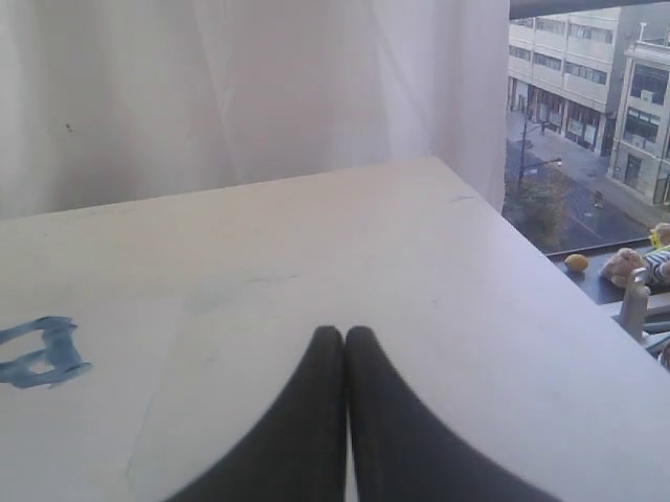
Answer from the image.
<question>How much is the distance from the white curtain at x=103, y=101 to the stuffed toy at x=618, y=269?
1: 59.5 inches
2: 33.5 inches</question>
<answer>1</answer>
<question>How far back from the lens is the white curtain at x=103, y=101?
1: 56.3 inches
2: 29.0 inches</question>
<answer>2</answer>
